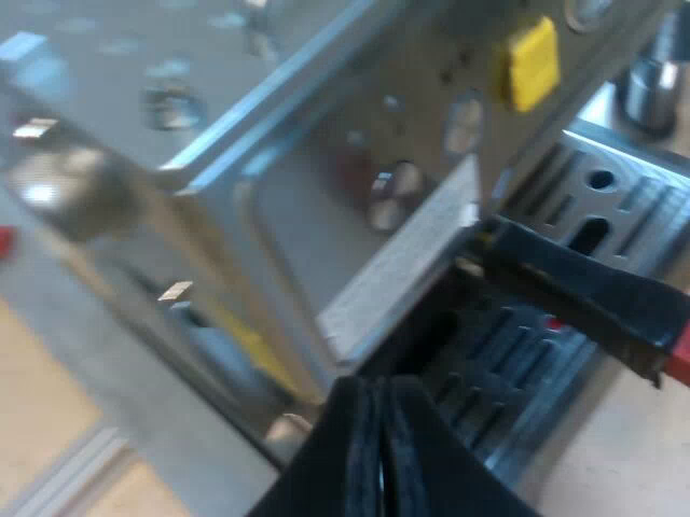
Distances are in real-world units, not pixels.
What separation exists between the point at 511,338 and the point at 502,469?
0.079 metres

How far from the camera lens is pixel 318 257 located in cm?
16.0

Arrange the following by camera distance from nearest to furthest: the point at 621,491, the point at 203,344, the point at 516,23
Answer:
1. the point at 516,23
2. the point at 203,344
3. the point at 621,491

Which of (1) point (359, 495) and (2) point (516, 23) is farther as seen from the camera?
(2) point (516, 23)

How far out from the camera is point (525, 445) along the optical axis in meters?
0.355

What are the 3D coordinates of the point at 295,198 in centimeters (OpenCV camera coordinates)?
(-1.3, -1.7, 14.4)

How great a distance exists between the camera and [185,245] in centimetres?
15.2

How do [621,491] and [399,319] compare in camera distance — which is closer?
[399,319]

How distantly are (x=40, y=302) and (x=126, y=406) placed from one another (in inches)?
5.35

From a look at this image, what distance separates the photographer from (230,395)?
1.197 feet

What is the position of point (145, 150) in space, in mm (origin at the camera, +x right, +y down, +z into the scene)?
(-40, -24, 126)

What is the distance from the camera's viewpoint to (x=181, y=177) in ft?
0.402

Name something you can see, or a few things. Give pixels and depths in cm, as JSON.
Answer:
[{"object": "drip tray grate", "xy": [519, 366], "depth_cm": 38.0}, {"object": "yellow button", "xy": [533, 64], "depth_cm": 18.5}]

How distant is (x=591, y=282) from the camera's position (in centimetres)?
23.2

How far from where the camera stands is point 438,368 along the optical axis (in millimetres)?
389

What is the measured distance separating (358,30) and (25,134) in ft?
0.319

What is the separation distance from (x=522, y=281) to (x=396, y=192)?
3.77 inches

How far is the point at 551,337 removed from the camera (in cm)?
38.5
